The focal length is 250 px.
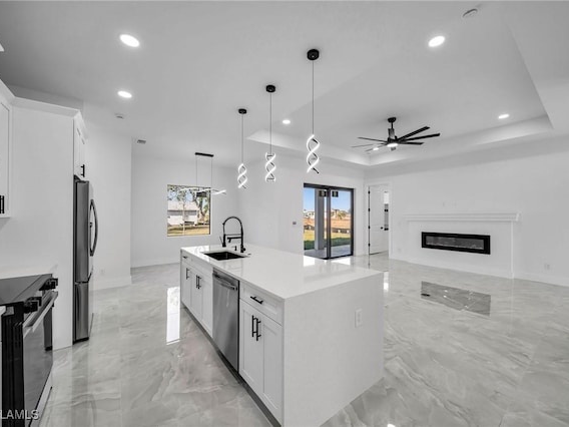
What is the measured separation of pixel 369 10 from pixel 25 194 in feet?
11.5

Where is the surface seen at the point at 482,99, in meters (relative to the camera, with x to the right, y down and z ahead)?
(3.06, -1.76, 3.73)

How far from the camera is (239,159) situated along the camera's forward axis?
689 cm

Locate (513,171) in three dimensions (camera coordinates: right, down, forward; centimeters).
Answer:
(499, -91, 523)

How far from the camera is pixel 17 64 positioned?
8.71 ft

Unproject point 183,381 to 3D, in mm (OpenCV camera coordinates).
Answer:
(-844, 1413, 2102)

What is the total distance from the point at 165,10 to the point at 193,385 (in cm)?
298

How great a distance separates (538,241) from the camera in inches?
193

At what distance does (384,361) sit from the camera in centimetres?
228

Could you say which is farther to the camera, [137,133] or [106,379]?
[137,133]

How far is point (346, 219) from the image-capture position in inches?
313

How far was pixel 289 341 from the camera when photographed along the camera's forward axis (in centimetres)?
148

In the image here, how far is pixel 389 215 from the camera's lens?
24.8 feet

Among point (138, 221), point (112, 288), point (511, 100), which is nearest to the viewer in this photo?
point (511, 100)

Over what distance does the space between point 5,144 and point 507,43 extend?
490 centimetres

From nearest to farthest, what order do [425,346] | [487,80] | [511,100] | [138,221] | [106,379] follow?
[106,379] < [425,346] < [487,80] < [511,100] < [138,221]

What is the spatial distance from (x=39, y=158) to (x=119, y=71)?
1218 mm

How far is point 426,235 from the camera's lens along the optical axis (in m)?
6.60

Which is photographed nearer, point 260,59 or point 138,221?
point 260,59

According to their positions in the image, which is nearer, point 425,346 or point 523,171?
point 425,346

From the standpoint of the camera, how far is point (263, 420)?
1677mm

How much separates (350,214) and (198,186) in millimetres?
4873

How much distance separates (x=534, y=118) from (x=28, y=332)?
7313 millimetres
